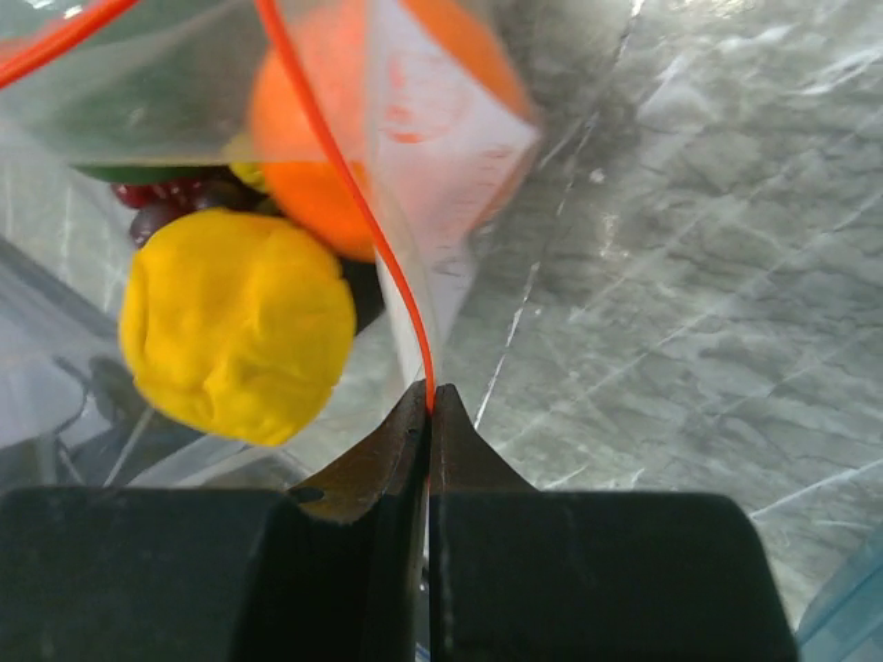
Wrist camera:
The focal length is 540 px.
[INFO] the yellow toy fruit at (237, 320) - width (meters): 0.06
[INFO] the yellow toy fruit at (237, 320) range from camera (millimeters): 149
